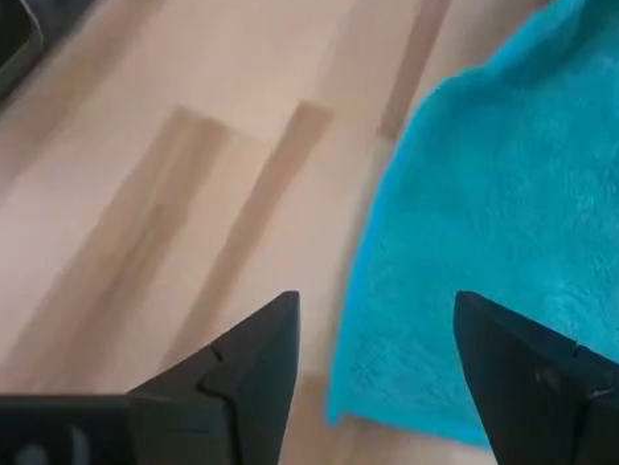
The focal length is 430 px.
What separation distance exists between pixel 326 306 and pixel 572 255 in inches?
4.18

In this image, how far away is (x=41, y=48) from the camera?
0.171 metres

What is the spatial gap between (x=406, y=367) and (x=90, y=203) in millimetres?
126

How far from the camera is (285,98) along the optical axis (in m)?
0.185

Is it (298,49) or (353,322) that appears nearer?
(353,322)

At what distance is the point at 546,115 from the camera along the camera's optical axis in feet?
0.632

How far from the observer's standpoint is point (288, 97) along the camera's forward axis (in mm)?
186

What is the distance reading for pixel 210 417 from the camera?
52 mm

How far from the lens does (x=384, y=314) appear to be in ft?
0.509

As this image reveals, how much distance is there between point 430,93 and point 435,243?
7.2 cm

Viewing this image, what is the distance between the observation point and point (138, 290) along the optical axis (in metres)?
0.148

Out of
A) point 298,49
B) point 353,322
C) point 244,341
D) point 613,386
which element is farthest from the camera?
point 298,49

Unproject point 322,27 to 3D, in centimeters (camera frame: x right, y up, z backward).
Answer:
(0.6, 9.7, -20.3)

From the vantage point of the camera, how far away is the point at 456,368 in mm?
151

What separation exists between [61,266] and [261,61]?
0.376 ft

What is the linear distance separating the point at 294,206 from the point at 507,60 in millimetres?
123

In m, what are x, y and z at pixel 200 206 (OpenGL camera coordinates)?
(-0.040, 0.010, -0.163)

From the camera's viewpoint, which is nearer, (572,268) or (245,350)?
(245,350)

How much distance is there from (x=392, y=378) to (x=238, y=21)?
0.547ft

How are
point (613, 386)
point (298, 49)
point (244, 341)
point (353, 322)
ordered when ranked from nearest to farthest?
point (613, 386)
point (244, 341)
point (353, 322)
point (298, 49)

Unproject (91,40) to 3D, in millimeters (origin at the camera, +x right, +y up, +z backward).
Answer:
(-90, 80, -184)

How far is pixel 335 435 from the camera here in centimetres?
13.8

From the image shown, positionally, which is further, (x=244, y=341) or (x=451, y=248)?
(x=451, y=248)
